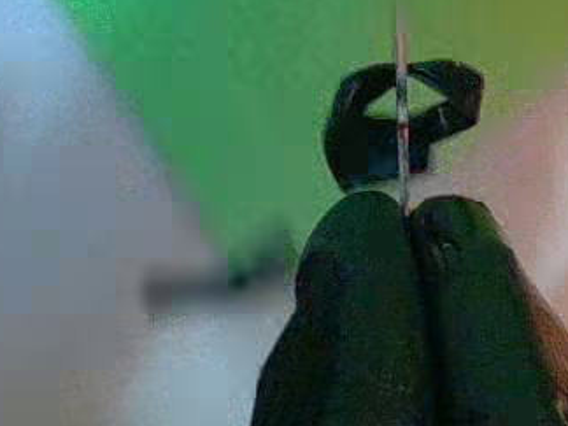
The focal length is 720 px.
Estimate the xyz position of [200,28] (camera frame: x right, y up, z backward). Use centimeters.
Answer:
(-2.8, 6.3, -24.6)

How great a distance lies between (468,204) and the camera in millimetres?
84

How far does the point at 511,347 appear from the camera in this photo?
0.207ft

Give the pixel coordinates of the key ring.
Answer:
[400,120]

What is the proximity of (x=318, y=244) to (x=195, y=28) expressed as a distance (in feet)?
0.577

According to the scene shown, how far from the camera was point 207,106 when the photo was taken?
263mm

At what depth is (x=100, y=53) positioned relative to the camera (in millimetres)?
233

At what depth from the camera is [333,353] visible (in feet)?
0.218

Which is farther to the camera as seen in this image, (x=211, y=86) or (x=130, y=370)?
(x=130, y=370)

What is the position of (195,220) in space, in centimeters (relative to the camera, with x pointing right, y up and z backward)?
(-3.4, -0.3, -28.8)

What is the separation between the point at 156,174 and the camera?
0.268 meters

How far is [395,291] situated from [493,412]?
1.7 cm

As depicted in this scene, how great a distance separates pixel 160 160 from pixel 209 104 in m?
0.027

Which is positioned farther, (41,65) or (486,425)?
(41,65)

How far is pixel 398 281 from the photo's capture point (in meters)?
0.074

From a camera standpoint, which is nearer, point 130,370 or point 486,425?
point 486,425

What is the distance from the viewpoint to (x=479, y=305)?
0.223ft
